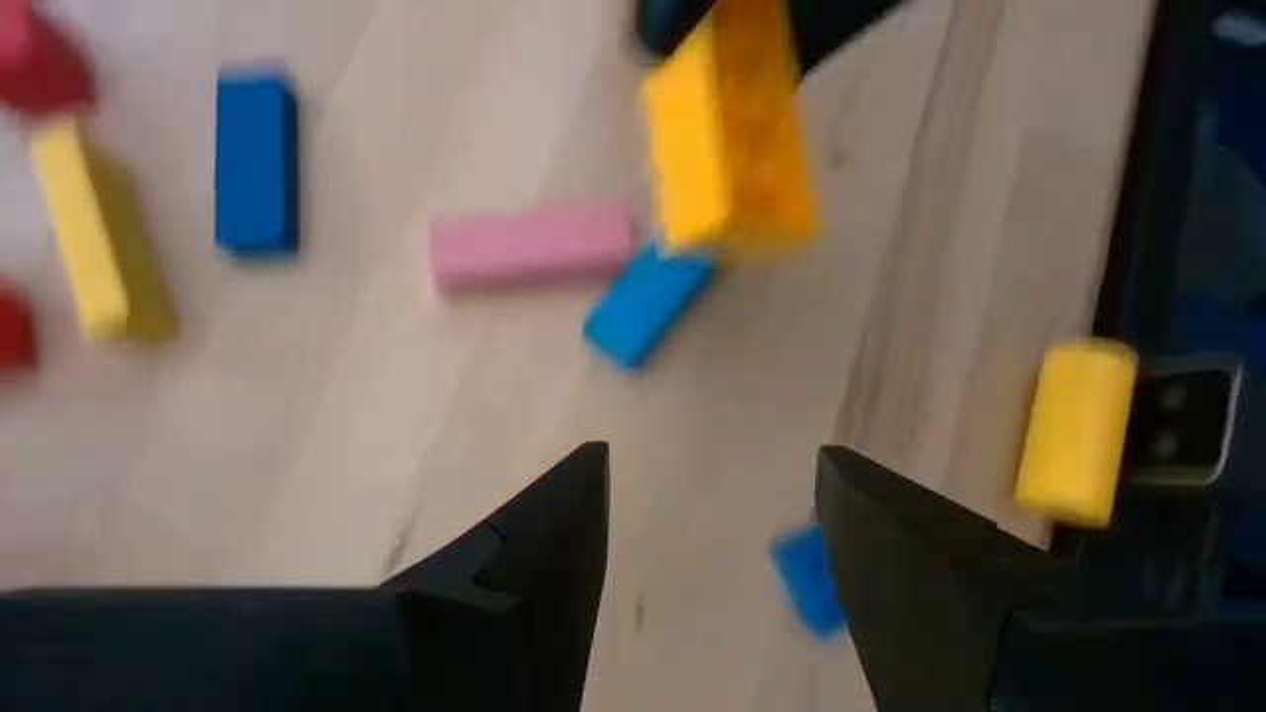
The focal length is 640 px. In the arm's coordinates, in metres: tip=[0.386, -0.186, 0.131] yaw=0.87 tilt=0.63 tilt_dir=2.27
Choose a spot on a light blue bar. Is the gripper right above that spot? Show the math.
Light blue bar: pixel (647, 307)
Spot straight below the gripper: (623, 509)
Error right in the picture ≈ 0.007 m
Error up in the picture ≈ 0.071 m
Picture right, in the arm's axes = (cos(yaw), sin(yaw)) = (cos(0.87), sin(0.87)) = (0.645, 0.764)
Picture up, in the arm's axes = (-sin(yaw), cos(yaw)) = (-0.764, 0.645)
Move = error right × picture right + error up × picture up = 0.007 × (0.645, 0.764) + 0.071 × (-0.764, 0.645) = (-0.050, 0.051) m
New position = tip + move = (0.386, -0.186) + (-0.050, 0.051) = (0.336, -0.135) m
Length of the move = √((-0.050)² + 0.051²) = 0.071 m
Lined up (within 0.02 m)? 0.071 ≥ 0.02, so no
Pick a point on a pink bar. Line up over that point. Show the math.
Pink bar: pixel (533, 242)
Spot straight below the gripper: (623, 509)
Error right in the picture ≈ -0.036 m
Error up in the picture ≈ 0.095 m
Picture right, in the arm's axes = (cos(yaw), sin(yaw)) = (cos(0.87), sin(0.87)) = (0.645, 0.764)
Picture up, in the arm's axes = (-sin(yaw), cos(yaw)) = (-0.764, 0.645)
Move = error right × picture right + error up × picture up = -0.036 × (0.645, 0.764) + 0.095 × (-0.764, 0.645) = (-0.096, 0.034) m
New position = tip + move = (0.386, -0.186) + (-0.096, 0.034) = (0.290, -0.152) m
Length of the move = √((-0.096)² + 0.034²) = 0.102 m
Already lined up (within 0.02 m)? 0.102 ≥ 0.02, so no
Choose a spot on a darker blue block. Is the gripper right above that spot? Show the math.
Darker blue block: pixel (256, 135)
Spot straight below the gripper: (623, 509)
Error right in the picture ≈ -0.141 m
Error up in the picture ≈ 0.134 m
Picture right, in the arm's axes = (cos(yaw), sin(yaw)) = (cos(0.87), sin(0.87)) = (0.645, 0.764)
Picture up, in the arm's axes = (-sin(yaw), cos(yaw)) = (-0.764, 0.645)
Move = error right × picture right + error up × picture up = -0.141 × (0.645, 0.764) + 0.134 × (-0.764, 0.645) = (-0.193, -0.021) m
New position = tip + move = (0.386, -0.186) + (-0.193, -0.021) = (0.193, -0.207) m
Length of the move = √((-0.193)² + (-0.021)²) = 0.194 m
Lined up (within 0.02 m)? 0.194 ≥ 0.02, so no
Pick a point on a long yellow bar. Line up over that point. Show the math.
Long yellow bar: pixel (82, 224)
Spot straight below the gripper: (623, 509)
Error right in the picture ≈ -0.187 m
Error up in the picture ≈ 0.091 m
Picture right, in the arm's axes = (cos(yaw), sin(yaw)) = (cos(0.87), sin(0.87)) = (0.645, 0.764)
Picture up, in the arm's axes = (-sin(yaw), cos(yaw)) = (-0.764, 0.645)
Move = error right × picture right + error up × picture up = -0.187 × (0.645, 0.764) + 0.091 × (-0.764, 0.645) = (-0.190, -0.084) m
New position = tip + move = (0.386, -0.186) + (-0.190, -0.084) = (0.196, -0.270) m
Length of the move = √((-0.190)² + (-0.084)²) = 0.208 m
Already lined up (within 0.02 m)? 0.208 ≥ 0.02, so no
